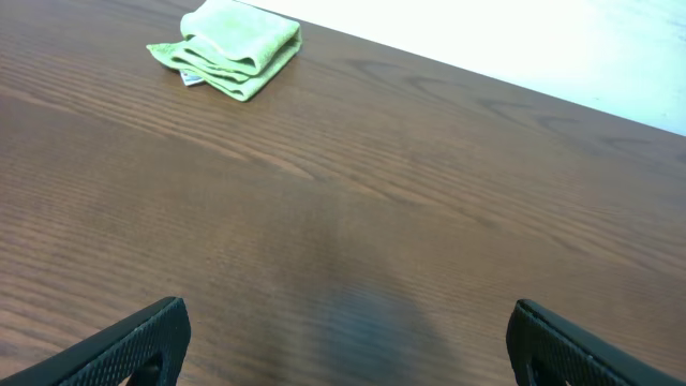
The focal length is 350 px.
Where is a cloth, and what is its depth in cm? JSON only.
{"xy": [241, 42], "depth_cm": 39.3}
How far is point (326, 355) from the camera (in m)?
0.216
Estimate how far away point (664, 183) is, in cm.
46.6
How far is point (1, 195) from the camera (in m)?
0.239
